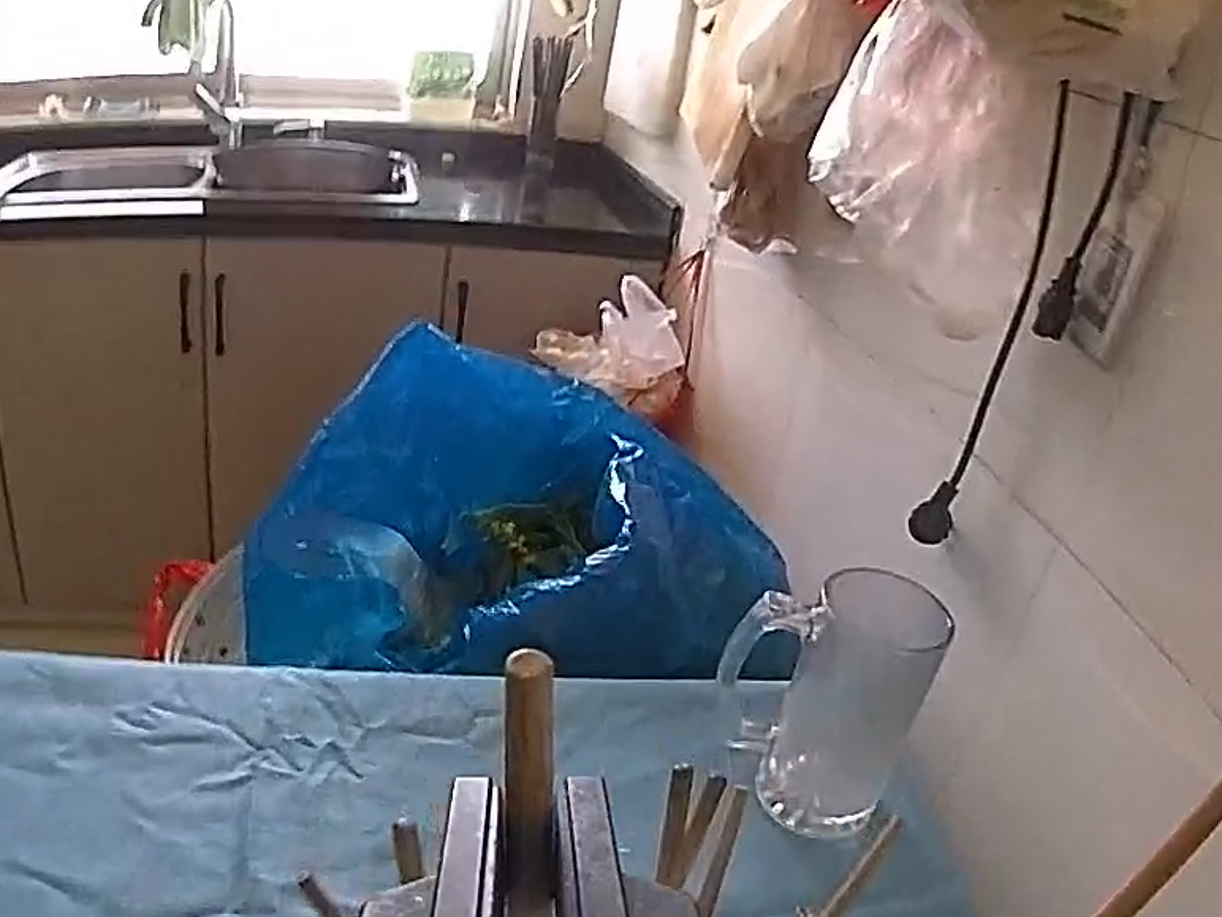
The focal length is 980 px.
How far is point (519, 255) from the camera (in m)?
1.42
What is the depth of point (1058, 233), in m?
0.58
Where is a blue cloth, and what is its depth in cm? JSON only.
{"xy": [24, 856], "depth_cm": 46.0}
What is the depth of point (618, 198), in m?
1.61
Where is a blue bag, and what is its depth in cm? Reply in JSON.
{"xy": [420, 534], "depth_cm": 87.3}
